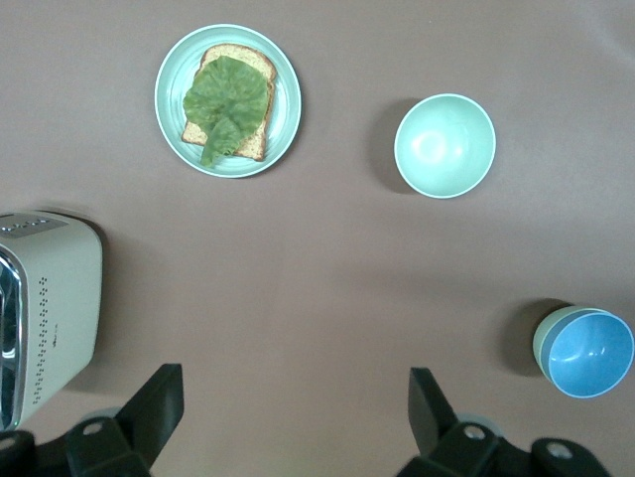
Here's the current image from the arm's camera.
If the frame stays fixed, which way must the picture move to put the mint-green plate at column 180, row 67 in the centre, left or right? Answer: right
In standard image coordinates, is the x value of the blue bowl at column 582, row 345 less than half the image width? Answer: no
